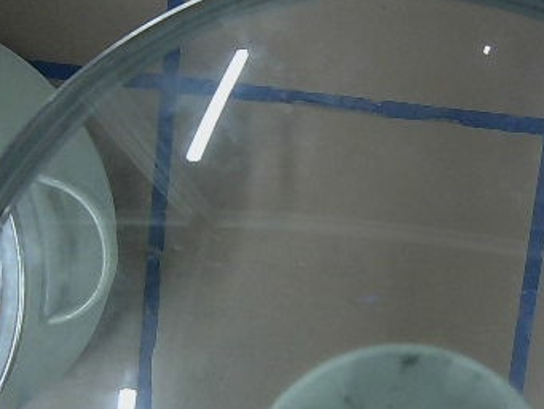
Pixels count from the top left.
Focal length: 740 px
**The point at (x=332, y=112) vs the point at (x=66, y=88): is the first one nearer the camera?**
No.

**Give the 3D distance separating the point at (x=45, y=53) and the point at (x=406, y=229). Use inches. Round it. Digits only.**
10

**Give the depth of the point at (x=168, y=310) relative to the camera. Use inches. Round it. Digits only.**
19

